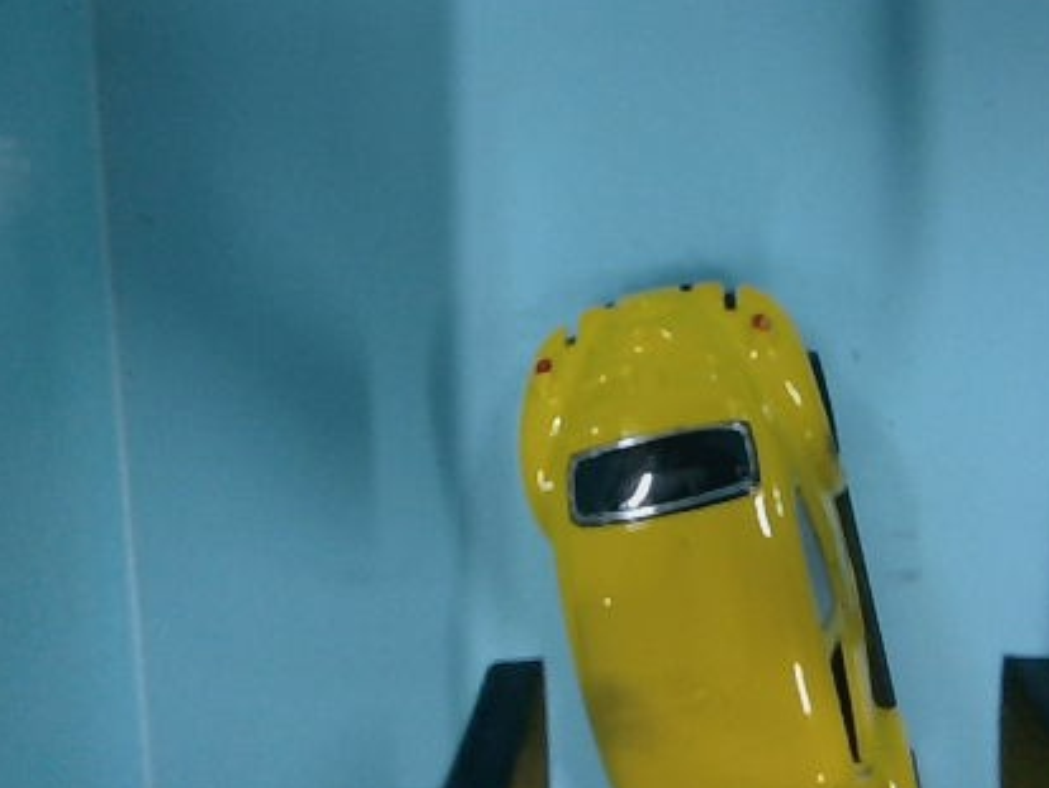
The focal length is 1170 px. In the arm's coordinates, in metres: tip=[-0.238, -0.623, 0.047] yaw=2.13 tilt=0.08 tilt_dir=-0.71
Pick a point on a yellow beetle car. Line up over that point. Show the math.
Yellow beetle car: at (682, 470)
Where the gripper would land: (773, 724)
Error right in the picture ≈ -0.012 m
Error up in the picture ≈ 0.034 m
Picture right, in the arm's axes = (cos(yaw), sin(yaw)) = (cos(2.13), sin(2.13)) = (-0.531, 0.848)
Picture up, in the arm's axes = (-sin(yaw), cos(yaw)) = (-0.848, -0.531)
Move = error right × picture right + error up × picture up = -0.012 × (-0.531, 0.848) + 0.034 × (-0.848, -0.531) = (-0.022, -0.028) m
New position = tip + move = (-0.238, -0.623) + (-0.022, -0.028) = (-0.260, -0.651) m
Distance to move = √((-0.022)² + (-0.028)²) = 0.036 m
Lined up already (within 0.02 m)? 0.036 ≥ 0.02, so no
